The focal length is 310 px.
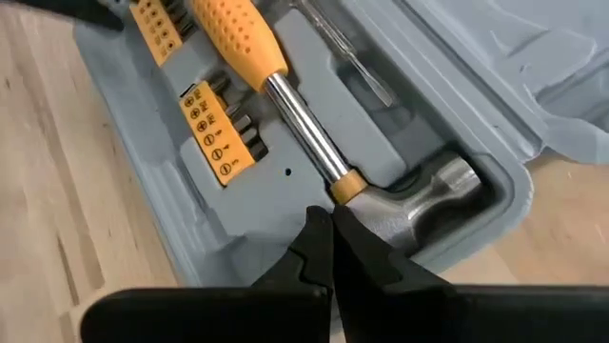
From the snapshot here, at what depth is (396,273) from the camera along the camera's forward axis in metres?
0.062

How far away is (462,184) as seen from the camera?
0.335ft

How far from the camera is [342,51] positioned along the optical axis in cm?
12.2

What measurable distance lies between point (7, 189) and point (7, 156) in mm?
20

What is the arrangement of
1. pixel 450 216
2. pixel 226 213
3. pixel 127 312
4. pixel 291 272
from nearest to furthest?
pixel 127 312, pixel 291 272, pixel 450 216, pixel 226 213

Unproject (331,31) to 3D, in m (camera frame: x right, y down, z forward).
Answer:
(0.011, -0.056, 0.123)

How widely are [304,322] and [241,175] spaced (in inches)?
3.92

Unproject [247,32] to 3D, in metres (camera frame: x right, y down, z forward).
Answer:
(-0.023, -0.056, 0.124)

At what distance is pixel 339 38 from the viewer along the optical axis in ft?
0.403

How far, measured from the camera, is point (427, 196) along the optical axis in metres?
0.104

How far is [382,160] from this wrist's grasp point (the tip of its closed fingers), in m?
0.029

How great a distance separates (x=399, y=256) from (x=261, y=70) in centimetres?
9.0

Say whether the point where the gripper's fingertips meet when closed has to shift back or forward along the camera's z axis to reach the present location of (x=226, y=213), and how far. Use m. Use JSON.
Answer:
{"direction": "forward", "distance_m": 0.022}

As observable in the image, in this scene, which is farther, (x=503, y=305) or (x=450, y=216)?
(x=450, y=216)

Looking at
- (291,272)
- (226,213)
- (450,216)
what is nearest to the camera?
(291,272)

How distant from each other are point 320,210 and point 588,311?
2.83 inches

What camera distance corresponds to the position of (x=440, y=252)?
0.328 feet

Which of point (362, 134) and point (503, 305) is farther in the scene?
point (362, 134)

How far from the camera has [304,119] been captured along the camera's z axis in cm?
11.8

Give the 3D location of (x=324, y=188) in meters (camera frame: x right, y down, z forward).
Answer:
(0.007, 0.006, 0.115)

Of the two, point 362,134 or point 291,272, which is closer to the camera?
point 291,272

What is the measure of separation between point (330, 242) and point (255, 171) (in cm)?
5.9

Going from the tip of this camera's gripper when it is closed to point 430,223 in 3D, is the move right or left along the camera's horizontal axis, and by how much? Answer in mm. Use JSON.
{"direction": "right", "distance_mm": 32}

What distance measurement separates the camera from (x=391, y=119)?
0.116 meters

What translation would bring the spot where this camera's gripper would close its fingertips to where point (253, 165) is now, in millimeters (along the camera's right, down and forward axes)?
(-32, -22, 18)

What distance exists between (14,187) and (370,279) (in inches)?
8.93

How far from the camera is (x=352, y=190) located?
11.1cm
